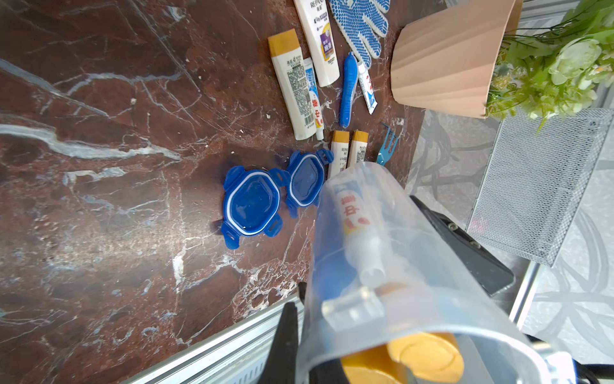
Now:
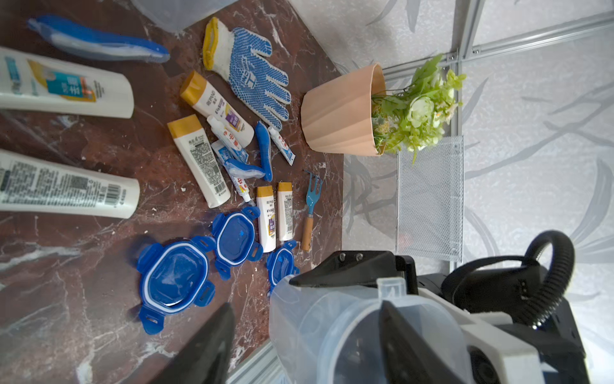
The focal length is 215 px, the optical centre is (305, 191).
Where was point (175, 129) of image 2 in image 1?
[275, 44]
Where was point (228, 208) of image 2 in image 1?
[304, 147]
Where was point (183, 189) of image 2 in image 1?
[268, 116]
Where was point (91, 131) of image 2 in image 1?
[195, 30]
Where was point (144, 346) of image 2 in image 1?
[221, 257]
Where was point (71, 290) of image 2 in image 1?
[172, 191]
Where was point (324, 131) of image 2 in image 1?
[419, 77]
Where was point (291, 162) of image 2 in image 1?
[371, 110]
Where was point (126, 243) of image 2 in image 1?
[216, 159]
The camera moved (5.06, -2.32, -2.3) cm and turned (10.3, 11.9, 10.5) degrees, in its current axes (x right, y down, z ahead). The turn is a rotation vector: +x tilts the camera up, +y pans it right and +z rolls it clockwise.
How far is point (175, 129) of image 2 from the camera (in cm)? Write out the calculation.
Match in image 1: (275, 44)
Lens distortion: small, but non-square pixels can throw off triangulation
Depth by eye: about 26.6 cm
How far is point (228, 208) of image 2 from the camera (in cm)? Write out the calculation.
Match in image 1: (304, 147)
Lens distortion: small
Corrected for the turn = (304, 147) rotated by (-10.3, -11.9, -10.5) degrees = (255, 191)
Shift in x = 255 - 228 = 27 px
Pixels from centre = 255 - 305 = -50 px
Depth = (focal length * move right - pixels from centre * move ahead) / shift = (215 * 5.06 - (-50) * (-2.3)) / 27 = (1087.9 - 115) / 27 = 972.9 / 27 = 36.0 cm
